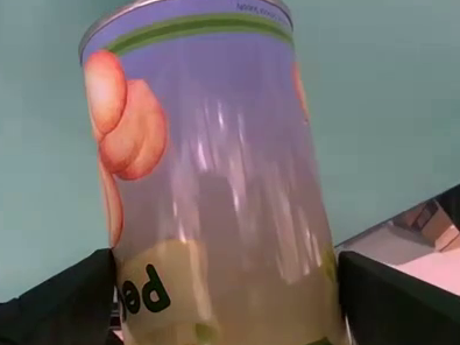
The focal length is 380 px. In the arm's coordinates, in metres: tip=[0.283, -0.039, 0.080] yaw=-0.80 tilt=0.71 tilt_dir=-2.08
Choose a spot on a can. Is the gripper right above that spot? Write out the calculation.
Can: at (238, 336)
Spot straight below the gripper: (167, 72)
Error right in the picture ≈ -0.006 m (measured in the arm's xy plane; from this camera angle, the point appears right of the landing spot)
Error up in the picture ≈ 0.017 m (measured in the arm's xy plane; from this camera angle, the point appears below the landing spot)
Picture right, in the arm's axes = (cos(yaw), sin(yaw)) = (cos(-0.80), sin(-0.80)) = (0.697, -0.717)
Picture up, in the arm's axes = (-sin(yaw), cos(yaw)) = (0.717, 0.697)
Move = error right × picture right + error up × picture up = -0.006 × (0.697, -0.717) + 0.017 × (0.717, 0.697) = (0.008, 0.016) m
New position = tip + move = (0.283, -0.039) + (0.008, 0.016) = (0.291, -0.023) m
Length of the move = √(0.008² + 0.016²) = 0.018 m
Lined up (within 0.02 m)? 0.018 < 0.02, so yes
